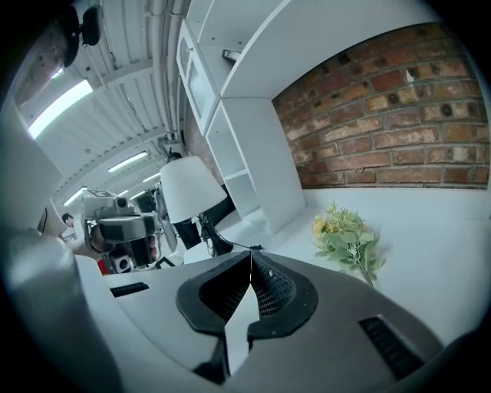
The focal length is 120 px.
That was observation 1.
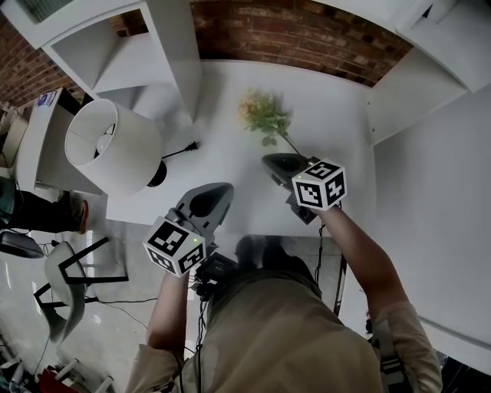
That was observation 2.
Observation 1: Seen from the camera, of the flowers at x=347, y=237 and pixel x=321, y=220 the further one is pixel x=321, y=220.
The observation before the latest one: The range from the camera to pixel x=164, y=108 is 134.9 centimetres.
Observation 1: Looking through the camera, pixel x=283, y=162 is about 42.9 centimetres away.
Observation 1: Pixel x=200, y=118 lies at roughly 48.7 centimetres from the camera.
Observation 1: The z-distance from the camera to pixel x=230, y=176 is 50.1 centimetres.
